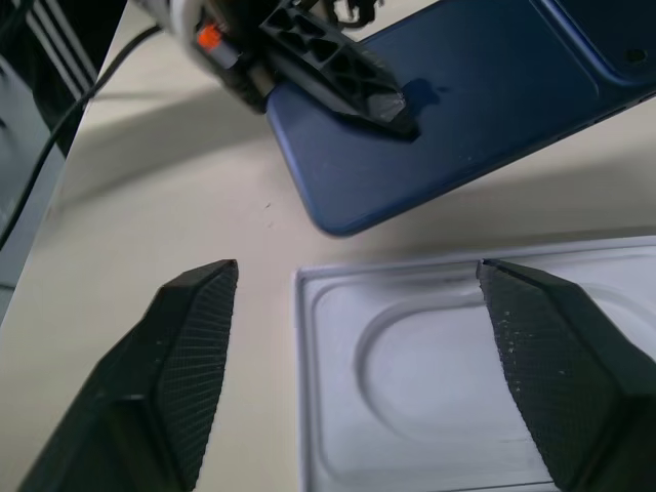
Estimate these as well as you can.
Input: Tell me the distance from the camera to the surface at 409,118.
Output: 14.1 centimetres.
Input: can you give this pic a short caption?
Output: robot gripper holding a dark blue panel
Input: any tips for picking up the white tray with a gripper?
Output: pinch it gently by the raised rim
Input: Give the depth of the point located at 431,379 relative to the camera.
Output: 17.0 centimetres.
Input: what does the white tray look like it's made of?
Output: molded plastic
